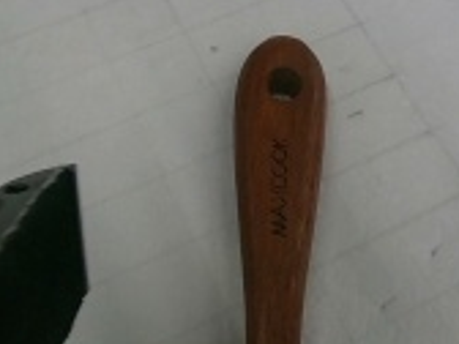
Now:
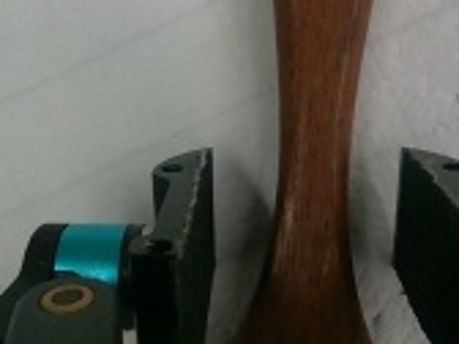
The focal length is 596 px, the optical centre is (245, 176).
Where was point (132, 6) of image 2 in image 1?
[134, 242]
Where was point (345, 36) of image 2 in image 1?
[292, 264]
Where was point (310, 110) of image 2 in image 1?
[268, 320]
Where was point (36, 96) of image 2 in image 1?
hidden
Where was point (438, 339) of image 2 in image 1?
on the gripper
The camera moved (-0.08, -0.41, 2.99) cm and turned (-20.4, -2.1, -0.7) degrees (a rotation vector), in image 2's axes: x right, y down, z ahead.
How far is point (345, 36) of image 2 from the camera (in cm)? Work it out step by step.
Same point in image 1: (292, 264)
Lens distortion: small
Without the rotation = (292, 264) rotated by (20.4, 2.1, 0.7) degrees = (315, 50)
Shift in x = 315 - 345 = -30 px
Pixels from centre = 315 - 245 = 70 px
Depth = (focal length * move right - pixels from centre * move ahead) / shift = (596 * (-0.08) - 70 * 2.99) / (-30) = (-47.68 - 209.3) / (-30) = -256.98 / (-30) = 8.6 cm
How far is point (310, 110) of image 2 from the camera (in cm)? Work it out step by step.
Same point in image 1: (268, 320)
Lens distortion: small
Without the rotation = (268, 320) rotated by (20.4, 2.1, 0.7) degrees = (289, 105)
Shift in x = 289 - 310 = -21 px
Pixels from centre = 289 - 245 = 44 px
Depth = (focal length * move right - pixels from centre * move ahead) / shift = (596 * (-0.08) - 44 * 2.99) / (-21) = (-47.68 - 131.56) / (-21) = -179.24 / (-21) = 8.5 cm
